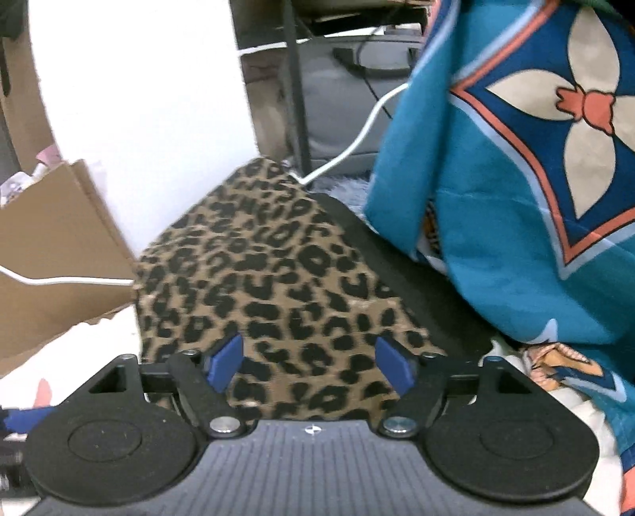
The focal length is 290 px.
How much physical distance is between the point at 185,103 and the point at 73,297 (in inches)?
10.84

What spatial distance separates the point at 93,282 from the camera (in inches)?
11.05

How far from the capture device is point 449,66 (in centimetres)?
15.9

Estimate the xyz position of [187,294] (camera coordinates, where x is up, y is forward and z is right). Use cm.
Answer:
(-1.8, 21.3, -9.8)

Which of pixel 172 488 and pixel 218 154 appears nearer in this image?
pixel 172 488

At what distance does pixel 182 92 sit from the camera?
0.262 m

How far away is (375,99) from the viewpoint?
1.614 feet

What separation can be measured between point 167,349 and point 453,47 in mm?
296

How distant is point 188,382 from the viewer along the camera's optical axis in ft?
0.235

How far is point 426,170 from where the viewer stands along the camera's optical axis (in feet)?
0.713

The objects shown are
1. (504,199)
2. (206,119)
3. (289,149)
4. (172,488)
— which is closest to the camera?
(172,488)

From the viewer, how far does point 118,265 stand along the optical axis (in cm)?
30.4

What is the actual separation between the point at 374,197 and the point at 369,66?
0.359 meters

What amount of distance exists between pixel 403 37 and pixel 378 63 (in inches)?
3.89

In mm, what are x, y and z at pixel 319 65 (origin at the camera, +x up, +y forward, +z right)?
(376, 447, 9)

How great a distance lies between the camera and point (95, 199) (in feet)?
0.858

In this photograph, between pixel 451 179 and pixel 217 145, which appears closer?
pixel 451 179
